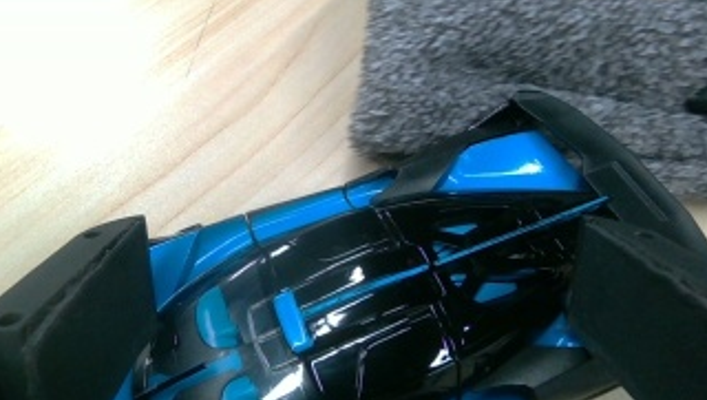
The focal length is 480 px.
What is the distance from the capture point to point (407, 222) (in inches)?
4.01

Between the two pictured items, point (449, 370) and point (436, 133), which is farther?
point (436, 133)

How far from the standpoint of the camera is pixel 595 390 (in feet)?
0.318

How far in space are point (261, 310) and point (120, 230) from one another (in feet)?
0.098

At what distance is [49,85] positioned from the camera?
0.154 meters

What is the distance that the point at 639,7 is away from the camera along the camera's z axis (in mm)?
143

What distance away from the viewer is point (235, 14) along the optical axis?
18.2cm

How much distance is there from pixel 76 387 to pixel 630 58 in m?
0.155

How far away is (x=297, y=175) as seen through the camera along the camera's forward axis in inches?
5.72

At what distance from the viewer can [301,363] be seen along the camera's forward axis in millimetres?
84

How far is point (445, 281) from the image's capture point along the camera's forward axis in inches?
3.72

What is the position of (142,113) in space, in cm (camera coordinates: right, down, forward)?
(-6.9, -2.8, 15.2)

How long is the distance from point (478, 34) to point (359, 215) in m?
0.076

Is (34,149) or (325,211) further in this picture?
(34,149)

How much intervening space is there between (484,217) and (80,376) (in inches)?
3.26

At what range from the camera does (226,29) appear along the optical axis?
0.580ft

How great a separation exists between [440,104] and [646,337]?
0.084 m

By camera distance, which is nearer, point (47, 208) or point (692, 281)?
point (692, 281)

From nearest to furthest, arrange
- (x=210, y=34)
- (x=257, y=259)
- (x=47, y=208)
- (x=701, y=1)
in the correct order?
1. (x=257, y=259)
2. (x=47, y=208)
3. (x=701, y=1)
4. (x=210, y=34)

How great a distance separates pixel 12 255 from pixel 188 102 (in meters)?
0.070

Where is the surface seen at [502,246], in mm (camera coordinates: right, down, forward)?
(31, 10, 103)

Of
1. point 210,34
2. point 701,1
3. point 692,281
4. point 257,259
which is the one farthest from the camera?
point 210,34

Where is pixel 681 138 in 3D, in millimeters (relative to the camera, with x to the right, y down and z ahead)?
(94, -18, 145)
